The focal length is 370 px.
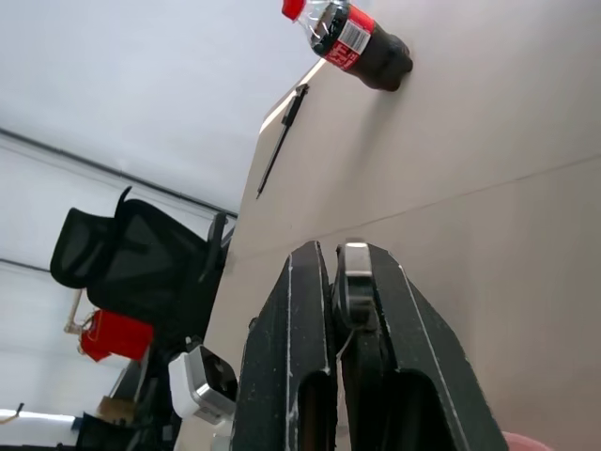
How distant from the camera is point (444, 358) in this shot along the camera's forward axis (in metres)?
0.06

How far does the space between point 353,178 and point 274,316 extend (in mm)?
362

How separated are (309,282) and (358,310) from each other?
1.4cm

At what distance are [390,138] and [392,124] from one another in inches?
0.73

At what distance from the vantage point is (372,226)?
360 mm

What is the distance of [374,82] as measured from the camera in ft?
1.38

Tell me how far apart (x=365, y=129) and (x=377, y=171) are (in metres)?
0.07

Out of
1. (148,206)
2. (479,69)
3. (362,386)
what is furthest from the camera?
(148,206)

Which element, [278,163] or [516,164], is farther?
[278,163]

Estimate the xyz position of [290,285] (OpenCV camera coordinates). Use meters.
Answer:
(-0.001, 0.013, 0.075)

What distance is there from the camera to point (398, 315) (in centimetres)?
6.7

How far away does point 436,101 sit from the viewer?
34.7 cm

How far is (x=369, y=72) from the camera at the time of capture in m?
0.41

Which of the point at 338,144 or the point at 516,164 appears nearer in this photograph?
the point at 516,164

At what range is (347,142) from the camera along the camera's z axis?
457mm

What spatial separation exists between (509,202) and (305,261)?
0.21 metres

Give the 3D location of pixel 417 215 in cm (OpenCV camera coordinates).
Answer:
(10.1, -0.7, 30.8)

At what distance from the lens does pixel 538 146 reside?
0.23 meters

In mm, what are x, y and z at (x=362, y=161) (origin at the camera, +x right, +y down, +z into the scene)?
(74, -70, 412)

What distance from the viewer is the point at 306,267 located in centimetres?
8.0

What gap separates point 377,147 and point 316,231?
0.411 feet

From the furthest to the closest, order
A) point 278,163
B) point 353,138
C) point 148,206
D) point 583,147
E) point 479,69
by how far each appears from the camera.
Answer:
1. point 148,206
2. point 278,163
3. point 353,138
4. point 479,69
5. point 583,147

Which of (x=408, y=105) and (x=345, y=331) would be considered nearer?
(x=345, y=331)
